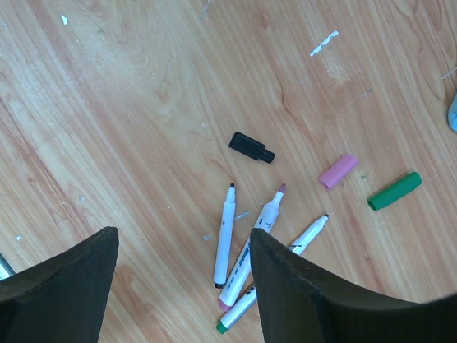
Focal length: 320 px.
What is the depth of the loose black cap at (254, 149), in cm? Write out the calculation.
Actual span ~ 3.5 cm
Opposite edges: (231, 138), (273, 159)
Span in the image = sqrt((273 - 231)**2 + (159 - 138)**2) = 47 px
Distance from the camera = focal length * actual span / span in the image = 320 * 3.5 / 47 = 23.8 cm
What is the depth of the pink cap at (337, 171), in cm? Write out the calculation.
Actual span ~ 3.2 cm
Opposite edges: (323, 185), (354, 156)
Span in the image = sqrt((354 - 323)**2 + (185 - 156)**2) = 42 px
Distance from the camera = focal length * actual span / span in the image = 320 * 3.2 / 42 = 24.4 cm
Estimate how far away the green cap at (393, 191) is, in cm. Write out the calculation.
Actual span ~ 4.4 cm
Opposite edges: (370, 206), (420, 176)
Span in the image = sqrt((420 - 370)**2 + (206 - 176)**2) = 58 px
Distance from the camera = focal length * actual span / span in the image = 320 * 4.4 / 58 = 24.3 cm
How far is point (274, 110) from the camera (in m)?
0.24
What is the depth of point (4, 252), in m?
0.25
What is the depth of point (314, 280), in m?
0.09
